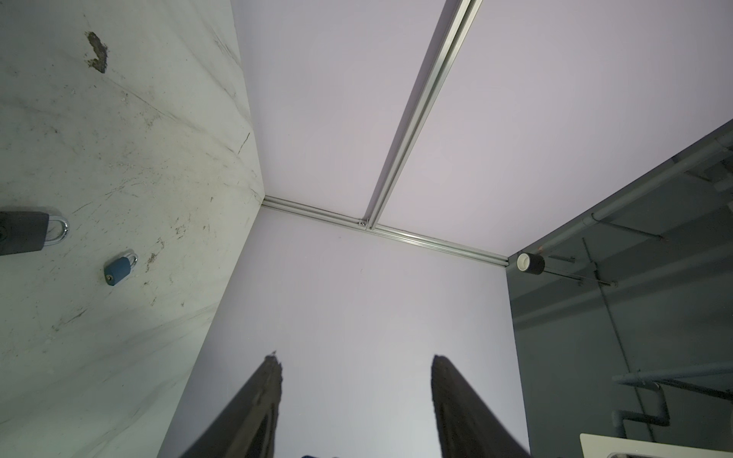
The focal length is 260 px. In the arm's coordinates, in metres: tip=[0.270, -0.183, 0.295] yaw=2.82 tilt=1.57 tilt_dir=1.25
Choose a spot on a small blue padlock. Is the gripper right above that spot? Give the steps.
Small blue padlock: at (118, 269)
Spot straight below the gripper: left of the image
Gap right in the image ≈ -0.170 m, ignoring height (the point only appears right of the landing spot because of the viewpoint)
Gap up in the image ≈ -0.205 m
Image right, in the arm's axes = (cos(yaw), sin(yaw)) = (cos(2.82), sin(2.82)) = (-0.949, 0.316)
Image up, in the arm's axes = (-sin(yaw), cos(yaw)) = (-0.316, -0.949)
Move = gap right * image right + gap up * image up = -0.170 * (-0.949, 0.316) + (-0.205) * (-0.316, -0.949) = (0.226, 0.141) m
New position = tip + move = (0.270, -0.183) + (0.226, 0.141) = (0.496, -0.042) m
Length of the move = sqrt(0.226^2 + 0.141^2) = 0.266 m
Lined up (within 0.02 m)? 0.266 >= 0.02, so no
